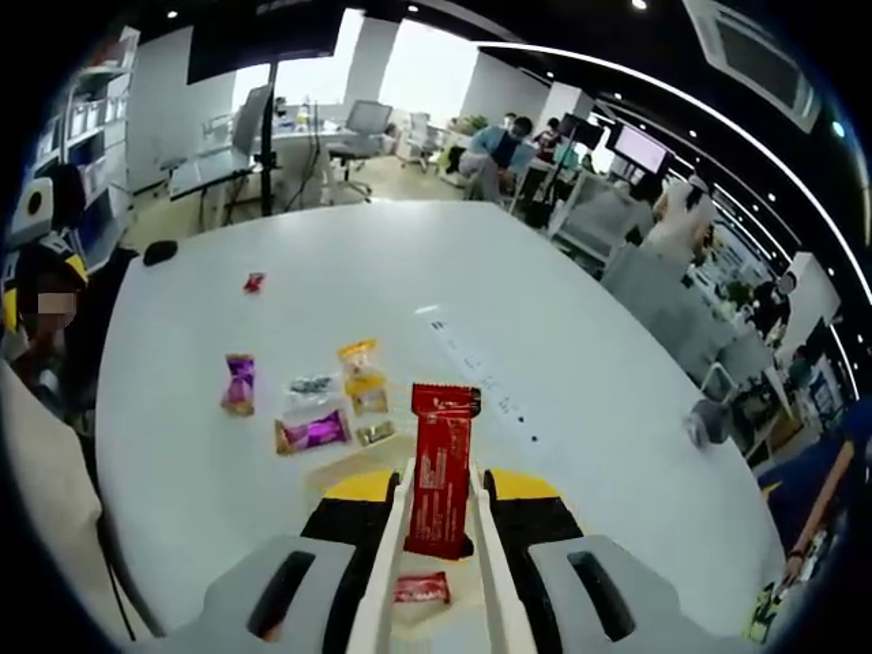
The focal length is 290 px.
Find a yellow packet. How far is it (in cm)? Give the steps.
Position in the image: (364, 378)
Opposite edges: (345, 381), (383, 374)
Size in pixels = sqrt((383 - 345)^2 + (381 - 374)^2) = 39 px
Actual size ≈ 5.0 cm
Distance from the camera = focal length * actual size / size in pixels = 290 * 5.0 / 39 = 37.2 cm
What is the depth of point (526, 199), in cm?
340.8
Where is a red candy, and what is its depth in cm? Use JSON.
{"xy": [446, 409], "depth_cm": 14.7}
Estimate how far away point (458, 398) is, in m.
0.152
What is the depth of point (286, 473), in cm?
25.1
